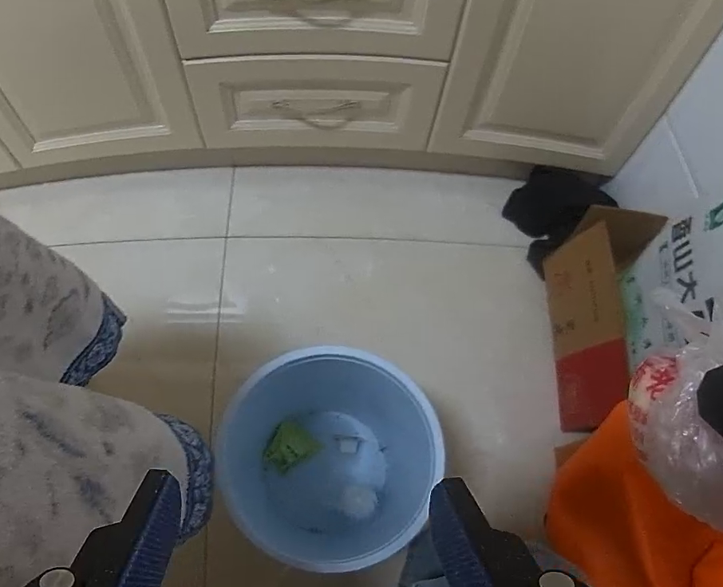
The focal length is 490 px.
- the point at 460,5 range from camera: 59.1 centimeters.
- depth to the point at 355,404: 69.0 centimeters.
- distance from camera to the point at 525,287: 90.3 centimeters.
